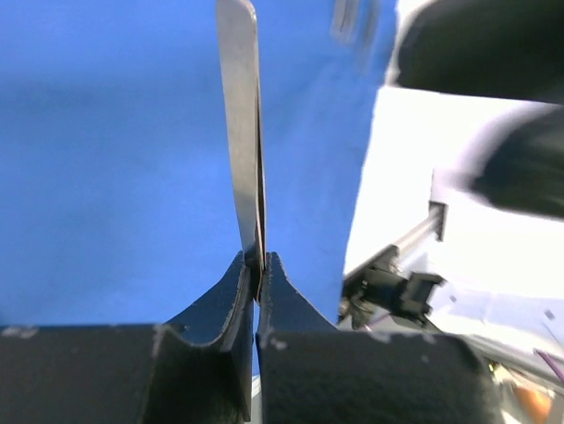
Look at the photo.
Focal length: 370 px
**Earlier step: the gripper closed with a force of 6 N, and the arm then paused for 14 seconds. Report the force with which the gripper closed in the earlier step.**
6 N

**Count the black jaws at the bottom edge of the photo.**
Two jaws

**Point (411, 132) and the thin silver instrument at (241, 119): which is further from the camera?**
Point (411, 132).

**Pick the farther one: point (18, 173) or point (478, 418).**
Point (18, 173).

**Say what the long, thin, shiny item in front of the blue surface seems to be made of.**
Metal

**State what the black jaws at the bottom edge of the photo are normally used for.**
They are used to grip and hold objects.

